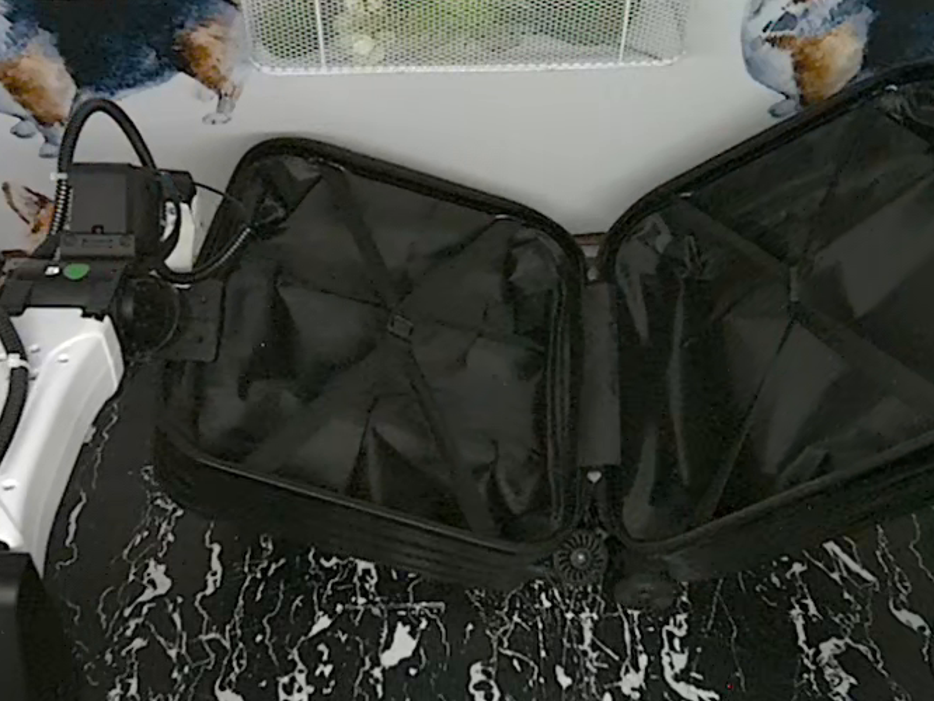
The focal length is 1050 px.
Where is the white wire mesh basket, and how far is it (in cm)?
(316, 0), 87.6 cm
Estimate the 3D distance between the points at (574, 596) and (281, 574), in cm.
27.2
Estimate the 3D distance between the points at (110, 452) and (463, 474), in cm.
36.4
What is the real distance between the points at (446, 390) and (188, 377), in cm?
28.0
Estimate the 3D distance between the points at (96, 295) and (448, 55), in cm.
42.7
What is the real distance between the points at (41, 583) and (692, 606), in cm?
63.3
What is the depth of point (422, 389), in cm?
94.5
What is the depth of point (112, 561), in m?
0.988
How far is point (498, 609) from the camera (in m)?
0.951
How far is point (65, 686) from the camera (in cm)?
51.7
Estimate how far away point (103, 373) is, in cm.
62.0
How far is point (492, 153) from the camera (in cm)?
123.3
